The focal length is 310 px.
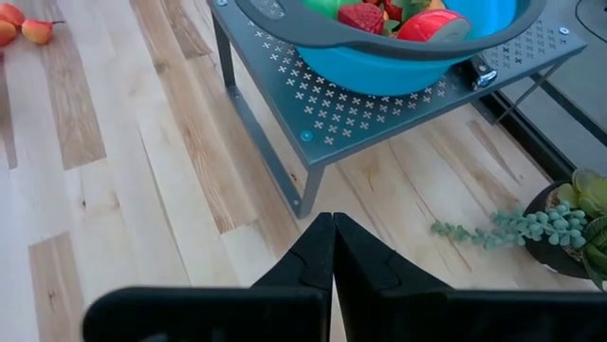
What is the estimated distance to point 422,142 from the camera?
0.406 meters

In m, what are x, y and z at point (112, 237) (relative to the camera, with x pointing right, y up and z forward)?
(-0.201, -0.069, 0.320)

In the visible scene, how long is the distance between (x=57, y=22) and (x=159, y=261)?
41.0 cm

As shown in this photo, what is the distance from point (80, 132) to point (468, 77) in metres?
0.434

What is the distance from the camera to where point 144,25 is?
46.8 cm

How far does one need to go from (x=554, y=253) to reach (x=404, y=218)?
0.472ft

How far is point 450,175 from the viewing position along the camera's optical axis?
1.270 ft

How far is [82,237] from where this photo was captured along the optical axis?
1.040ft

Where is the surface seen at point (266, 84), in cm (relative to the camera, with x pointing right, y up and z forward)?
(-3.1, 7.3, 25.5)

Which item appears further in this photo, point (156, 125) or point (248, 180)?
point (156, 125)

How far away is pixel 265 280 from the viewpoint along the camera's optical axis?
0.199 ft

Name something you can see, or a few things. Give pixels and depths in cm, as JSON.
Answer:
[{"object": "blue bowl", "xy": [398, 57], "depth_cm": 18.1}, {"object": "small potted plant", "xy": [579, 218], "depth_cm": 28.7}]

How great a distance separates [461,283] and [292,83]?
27.0 cm

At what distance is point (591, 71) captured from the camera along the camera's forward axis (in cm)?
175.5

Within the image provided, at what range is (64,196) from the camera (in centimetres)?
33.6

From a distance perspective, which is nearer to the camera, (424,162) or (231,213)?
(231,213)

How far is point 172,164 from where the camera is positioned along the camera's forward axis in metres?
0.364

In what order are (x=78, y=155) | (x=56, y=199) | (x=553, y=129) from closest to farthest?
(x=56, y=199) → (x=78, y=155) → (x=553, y=129)
